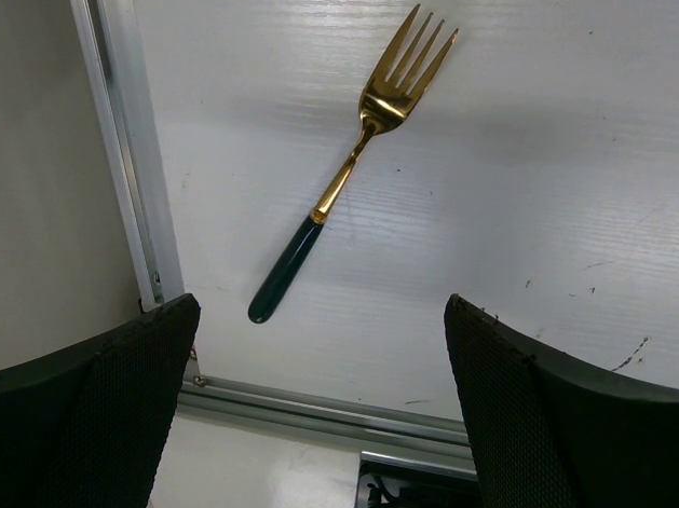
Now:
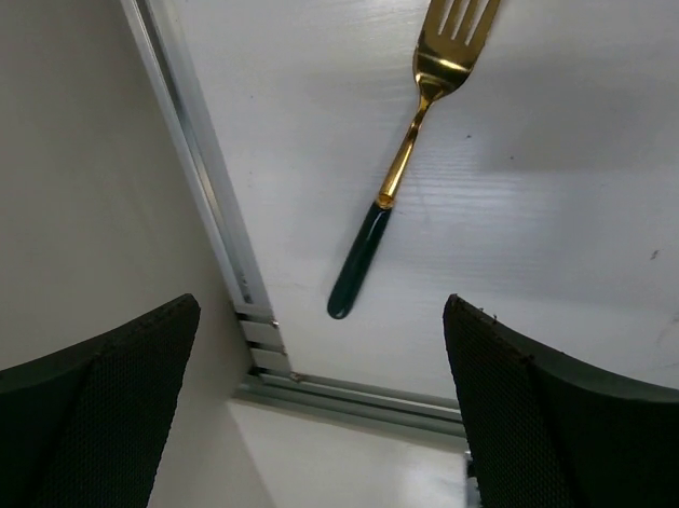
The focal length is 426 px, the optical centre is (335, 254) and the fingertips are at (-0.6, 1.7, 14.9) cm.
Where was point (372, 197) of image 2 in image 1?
[307, 212]
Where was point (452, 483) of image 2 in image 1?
[345, 482]
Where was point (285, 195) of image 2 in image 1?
[220, 199]
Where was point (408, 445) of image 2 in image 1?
[307, 447]
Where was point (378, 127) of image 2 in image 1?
[320, 150]
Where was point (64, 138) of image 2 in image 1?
out of view
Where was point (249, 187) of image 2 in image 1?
[184, 187]
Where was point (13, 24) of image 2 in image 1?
out of view
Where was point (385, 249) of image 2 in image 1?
[312, 260]
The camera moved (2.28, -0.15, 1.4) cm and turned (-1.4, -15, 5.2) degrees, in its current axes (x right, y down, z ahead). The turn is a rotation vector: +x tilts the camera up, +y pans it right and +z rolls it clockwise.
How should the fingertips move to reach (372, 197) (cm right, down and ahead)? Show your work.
Match in image 1: (307, 212)
Lens distortion: small
With the camera's turn undone = (307, 212) rotated by (1.4, 15, -5.2) degrees = (415, 198)
Disparity in x = 415 - 372 = 43 px
Pixels from centre = 415 - 335 = 80 px
Depth = (focal length · move right - pixels from centre · move ahead) / disparity = (426 · 2.28 - 80 · 1.4) / 43 = (971.28 - 112) / 43 = 859.28 / 43 = 20.0 cm
Right of the camera = (x - centre x) · depth / focal length = (372 - 335) · 20.0 / 426 = 1.7 cm
Down from the camera = (y - centre y) · depth / focal length = (197 - 254) · 20.0 / 426 = -2.7 cm
Offset = (right, down, depth) - fingertips = (1.7, -2.7, 20.0) - (-0.6, 1.7, 14.9) = (2.3, -4.4, 5.1) cm
Would the fingertips close on that exact spot? no
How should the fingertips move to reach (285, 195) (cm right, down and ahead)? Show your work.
Match in image 1: (220, 199)
Lens distortion: small
With the camera's turn undone = (220, 199) rotated by (1.4, 15, -5.2) degrees = (329, 196)
Disparity in x = 329 - 285 = 44 px
Pixels from centre = 329 - 335 = -6 px
Depth = (focal length · move right - pixels from centre · move ahead) / disparity = (426 · 2.28 - (-6) · 1.4) / 44 = (971.28 - (-8.4)) / 44 = 979.68 / 44 = 22.3 cm
Right of the camera = (x - centre x) · depth / focal length = (285 - 335) · 22.3 / 426 = -2.6 cm
Down from the camera = (y - centre y) · depth / focal length = (195 - 254) · 22.3 / 426 = -3.1 cm
Offset = (right, down, depth) - fingertips = (-2.6, -3.1, 22.3) - (-0.6, 1.7, 14.9) = (-2.0, -4.8, 7.4) cm
Would the fingertips close on that exact spot? no
